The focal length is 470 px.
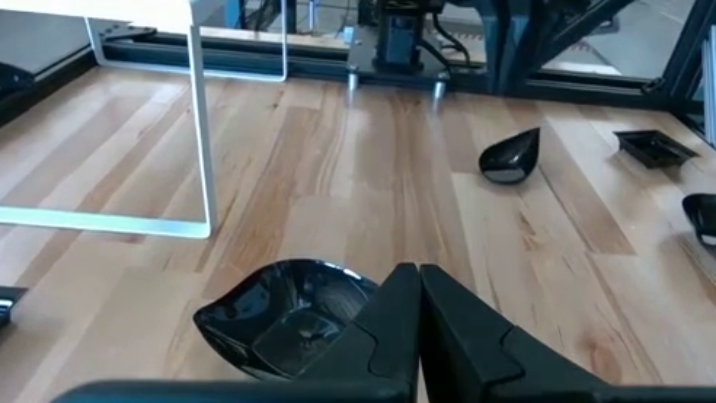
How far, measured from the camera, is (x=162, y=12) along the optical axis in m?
0.25

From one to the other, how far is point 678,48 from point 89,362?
0.68m

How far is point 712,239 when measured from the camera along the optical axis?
356mm

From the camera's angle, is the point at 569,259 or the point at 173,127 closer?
the point at 569,259

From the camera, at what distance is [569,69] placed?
0.65 meters

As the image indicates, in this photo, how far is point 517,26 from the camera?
1.131ft

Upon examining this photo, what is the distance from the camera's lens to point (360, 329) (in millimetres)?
71

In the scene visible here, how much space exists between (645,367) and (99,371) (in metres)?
0.29

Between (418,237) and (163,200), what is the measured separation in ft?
0.64

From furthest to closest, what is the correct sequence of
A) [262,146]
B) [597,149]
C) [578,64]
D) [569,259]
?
[578,64] → [597,149] → [262,146] → [569,259]

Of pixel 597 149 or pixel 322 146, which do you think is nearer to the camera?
pixel 322 146

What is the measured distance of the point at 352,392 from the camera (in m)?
0.03

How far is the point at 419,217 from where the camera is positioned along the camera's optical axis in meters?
0.37

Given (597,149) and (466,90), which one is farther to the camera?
(466,90)

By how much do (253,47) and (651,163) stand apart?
1.626ft

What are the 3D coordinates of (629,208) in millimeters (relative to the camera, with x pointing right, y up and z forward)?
(237, -6, 399)

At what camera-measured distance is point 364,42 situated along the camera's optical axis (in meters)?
0.63

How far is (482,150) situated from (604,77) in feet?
0.97

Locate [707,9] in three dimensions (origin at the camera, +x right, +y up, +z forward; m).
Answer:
(0.409, 0.225, 0.528)

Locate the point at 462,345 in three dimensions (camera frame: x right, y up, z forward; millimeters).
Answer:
(15, -21, 68)

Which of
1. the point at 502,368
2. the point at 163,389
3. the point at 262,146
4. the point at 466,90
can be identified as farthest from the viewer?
the point at 466,90

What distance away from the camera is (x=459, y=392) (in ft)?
0.23
